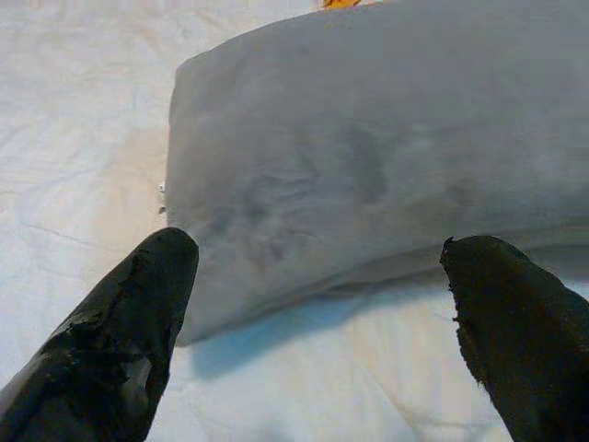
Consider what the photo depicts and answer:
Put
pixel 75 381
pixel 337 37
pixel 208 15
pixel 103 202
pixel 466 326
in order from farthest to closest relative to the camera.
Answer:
pixel 208 15
pixel 103 202
pixel 337 37
pixel 466 326
pixel 75 381

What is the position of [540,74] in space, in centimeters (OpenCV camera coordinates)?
(13.4, -7.9, 20.1)

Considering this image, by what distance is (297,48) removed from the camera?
21.8 cm

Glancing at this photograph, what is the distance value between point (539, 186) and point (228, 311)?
16.8 centimetres

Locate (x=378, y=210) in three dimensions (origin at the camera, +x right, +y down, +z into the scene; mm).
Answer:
(43, -5, 188)

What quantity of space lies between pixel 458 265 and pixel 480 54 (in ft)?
0.55

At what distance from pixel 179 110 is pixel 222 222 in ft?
0.30

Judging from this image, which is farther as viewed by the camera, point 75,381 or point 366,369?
point 366,369

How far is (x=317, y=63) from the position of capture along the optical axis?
0.21m

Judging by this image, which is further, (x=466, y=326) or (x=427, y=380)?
(x=427, y=380)

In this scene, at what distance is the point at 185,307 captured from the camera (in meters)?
0.09

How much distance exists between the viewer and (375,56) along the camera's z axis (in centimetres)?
20.7

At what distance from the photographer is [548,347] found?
6.3 cm

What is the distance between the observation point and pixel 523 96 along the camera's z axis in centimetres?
19.4

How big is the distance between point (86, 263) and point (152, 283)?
23.6 centimetres

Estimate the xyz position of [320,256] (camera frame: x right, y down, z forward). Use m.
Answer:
(0.014, 0.018, 0.191)

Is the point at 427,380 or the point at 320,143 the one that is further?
the point at 427,380

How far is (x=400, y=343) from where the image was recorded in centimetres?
24.2

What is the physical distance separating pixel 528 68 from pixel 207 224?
0.19 m

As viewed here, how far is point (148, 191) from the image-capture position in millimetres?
329

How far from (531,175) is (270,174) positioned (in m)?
0.13

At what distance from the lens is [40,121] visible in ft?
1.33

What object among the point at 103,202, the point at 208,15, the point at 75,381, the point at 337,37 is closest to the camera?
the point at 75,381
